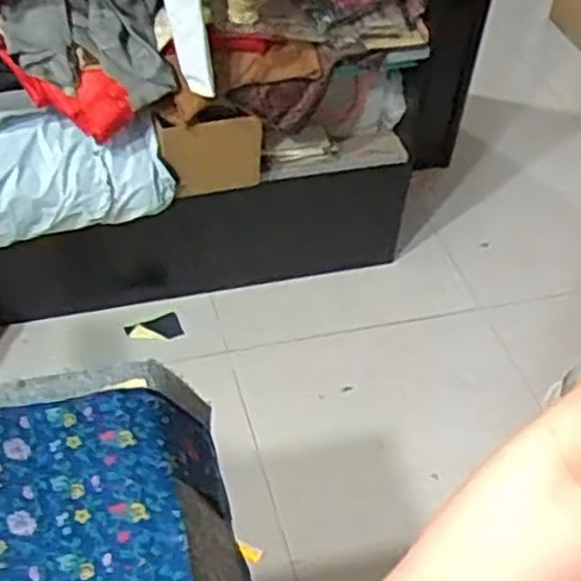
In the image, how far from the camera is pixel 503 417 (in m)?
1.666

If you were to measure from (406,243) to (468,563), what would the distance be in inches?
67.29

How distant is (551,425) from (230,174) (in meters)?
1.305

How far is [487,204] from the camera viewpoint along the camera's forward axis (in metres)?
2.234

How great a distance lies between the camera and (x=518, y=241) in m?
2.119

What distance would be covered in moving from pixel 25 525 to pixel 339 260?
1.402 meters

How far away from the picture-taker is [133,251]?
1683 mm

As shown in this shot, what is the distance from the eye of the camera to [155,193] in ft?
5.139

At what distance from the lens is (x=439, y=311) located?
6.287 feet

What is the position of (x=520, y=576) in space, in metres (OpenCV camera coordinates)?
(0.117, 0.146, 0.410)

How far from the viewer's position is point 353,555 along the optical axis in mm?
1461

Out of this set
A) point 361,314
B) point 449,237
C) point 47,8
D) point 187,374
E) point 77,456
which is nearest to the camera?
point 77,456

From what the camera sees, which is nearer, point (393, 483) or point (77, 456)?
point (77, 456)

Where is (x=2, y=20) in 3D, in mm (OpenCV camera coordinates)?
(-486, -455, 1386)

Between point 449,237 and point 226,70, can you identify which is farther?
point 449,237

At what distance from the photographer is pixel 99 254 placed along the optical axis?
164.9 cm

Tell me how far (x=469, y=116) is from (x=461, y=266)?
0.538 m

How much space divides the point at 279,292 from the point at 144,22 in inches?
27.34

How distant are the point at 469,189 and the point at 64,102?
1.200 meters

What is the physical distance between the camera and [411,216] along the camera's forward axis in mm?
2128

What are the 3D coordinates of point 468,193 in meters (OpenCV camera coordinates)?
(0.479, -0.259, 2.240)

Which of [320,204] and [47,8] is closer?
[47,8]

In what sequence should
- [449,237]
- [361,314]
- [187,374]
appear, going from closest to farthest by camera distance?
[187,374], [361,314], [449,237]
